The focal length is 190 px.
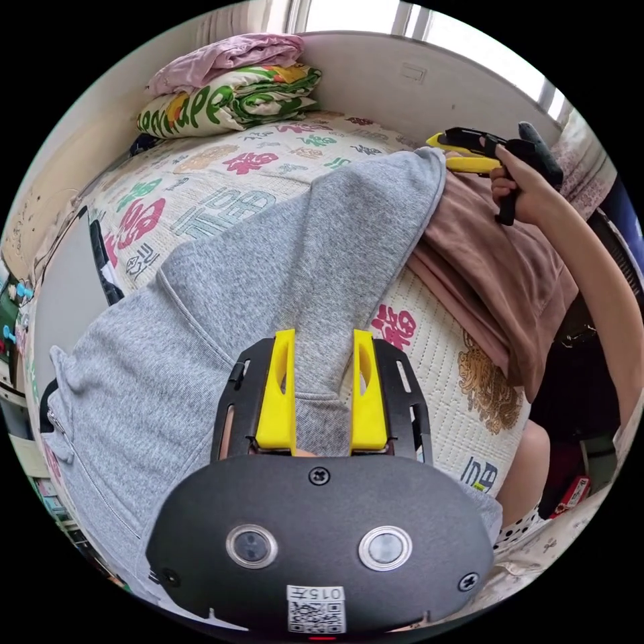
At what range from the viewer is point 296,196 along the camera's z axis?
246 mm

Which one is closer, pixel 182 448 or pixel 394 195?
pixel 182 448

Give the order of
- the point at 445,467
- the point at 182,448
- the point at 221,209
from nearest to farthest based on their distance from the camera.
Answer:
the point at 182,448, the point at 445,467, the point at 221,209

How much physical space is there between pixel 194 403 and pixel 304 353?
104 mm

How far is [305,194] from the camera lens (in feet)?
0.814

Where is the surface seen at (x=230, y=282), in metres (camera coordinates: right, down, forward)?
(-0.099, -0.049, 0.183)

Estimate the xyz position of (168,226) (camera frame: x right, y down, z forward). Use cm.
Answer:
(-24.4, -16.0, 20.8)

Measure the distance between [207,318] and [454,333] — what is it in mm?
272

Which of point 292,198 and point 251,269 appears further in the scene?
point 292,198

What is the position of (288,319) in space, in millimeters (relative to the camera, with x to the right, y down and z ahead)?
(-33, -8, 172)

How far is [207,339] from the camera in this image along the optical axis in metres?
0.157

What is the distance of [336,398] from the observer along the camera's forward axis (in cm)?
15.2

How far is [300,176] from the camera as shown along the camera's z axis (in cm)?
27.3

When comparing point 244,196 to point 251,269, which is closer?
point 251,269

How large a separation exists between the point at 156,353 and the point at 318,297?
0.168 metres

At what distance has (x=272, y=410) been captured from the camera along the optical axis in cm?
7.1

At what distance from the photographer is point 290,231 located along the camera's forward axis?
217mm

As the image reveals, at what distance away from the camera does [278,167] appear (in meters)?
0.284

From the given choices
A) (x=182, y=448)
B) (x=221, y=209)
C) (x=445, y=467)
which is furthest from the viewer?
(x=221, y=209)

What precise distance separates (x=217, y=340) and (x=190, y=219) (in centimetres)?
21.4

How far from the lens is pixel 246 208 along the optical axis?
229 mm

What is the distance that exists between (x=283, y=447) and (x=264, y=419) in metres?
0.014

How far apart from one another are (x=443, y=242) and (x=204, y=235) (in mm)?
289
